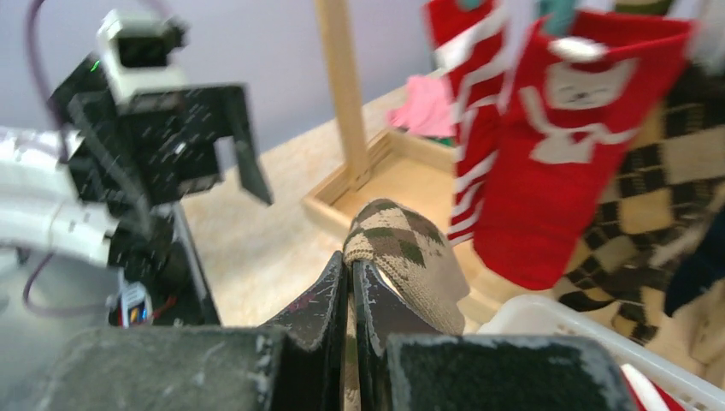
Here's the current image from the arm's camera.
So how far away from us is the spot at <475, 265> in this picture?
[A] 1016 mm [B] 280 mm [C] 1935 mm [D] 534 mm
D
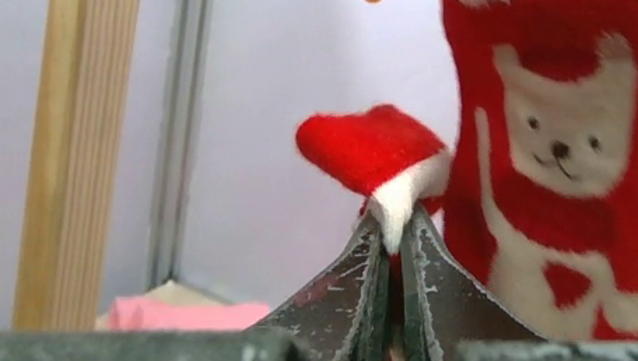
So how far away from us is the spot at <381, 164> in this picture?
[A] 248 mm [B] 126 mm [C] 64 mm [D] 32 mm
B
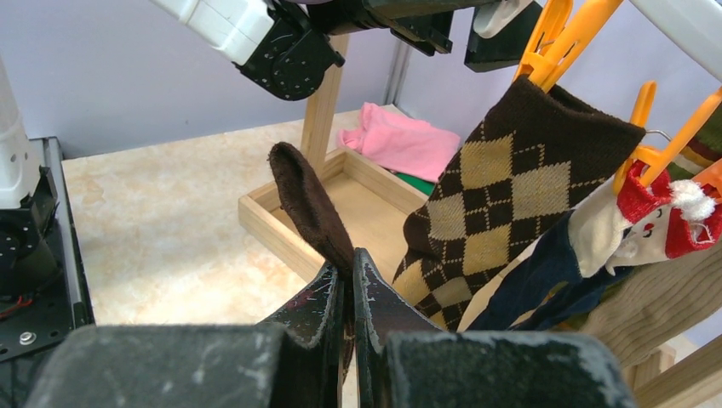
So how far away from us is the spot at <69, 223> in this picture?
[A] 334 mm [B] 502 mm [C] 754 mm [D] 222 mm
B
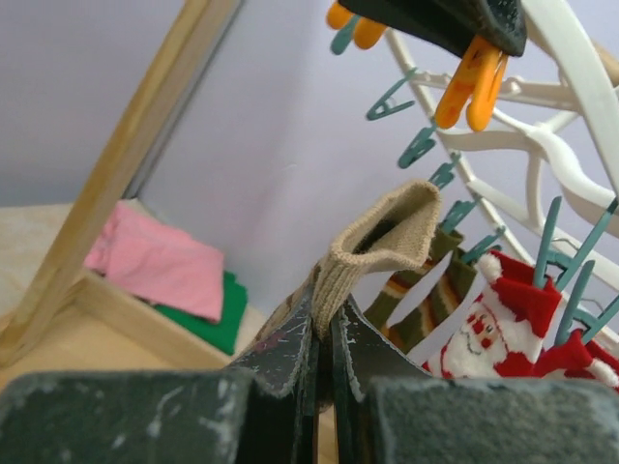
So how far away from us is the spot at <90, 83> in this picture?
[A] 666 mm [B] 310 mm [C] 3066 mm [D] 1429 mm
A
